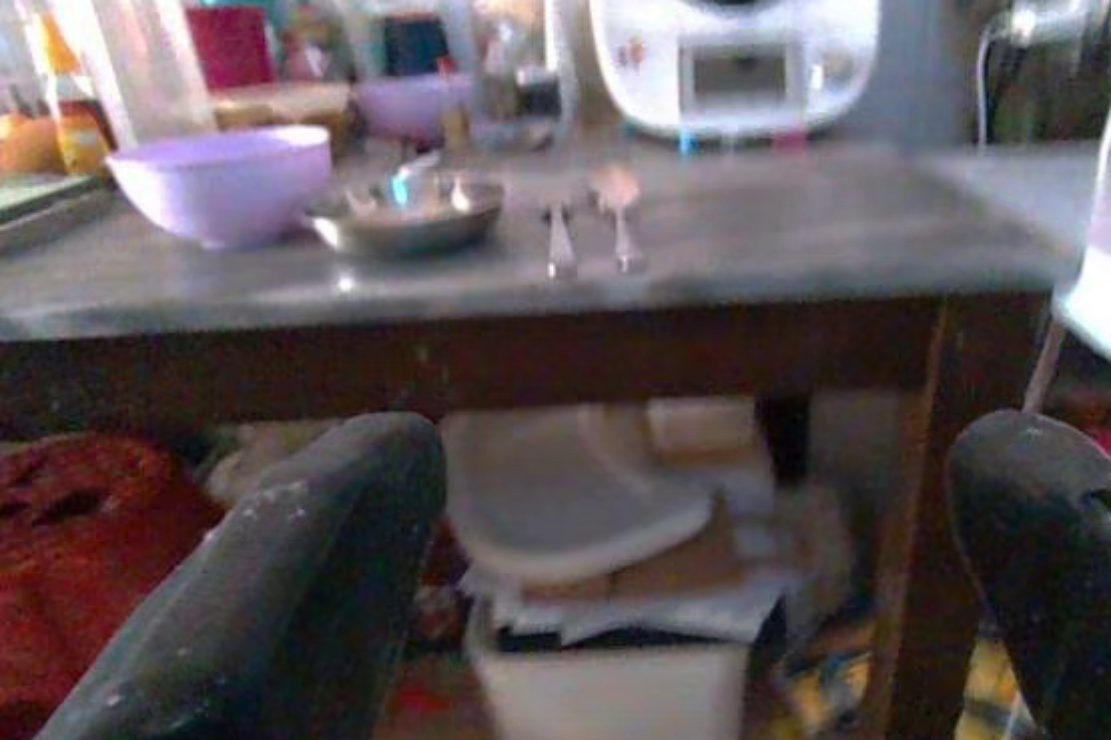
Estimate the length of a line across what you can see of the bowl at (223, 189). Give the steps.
Physical span ≈ 13.1 cm
Endpoints: (129, 200), (328, 178)
Span in the image = sqrt((328 - 129)^2 + (200 - 178)^2) = 200 px
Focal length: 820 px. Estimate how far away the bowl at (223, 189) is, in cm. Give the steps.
Depth = focal length * physical span / span in the image = 820 * 13.1 / 200 = 53.7 cm
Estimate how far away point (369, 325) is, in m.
0.477
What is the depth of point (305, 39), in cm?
98.4
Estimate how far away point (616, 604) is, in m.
0.872
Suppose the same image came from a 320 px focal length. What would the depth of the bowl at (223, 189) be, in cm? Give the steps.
Depth = focal length * physical span / span in the image = 320 * 13.1 / 200 = 21.0 cm
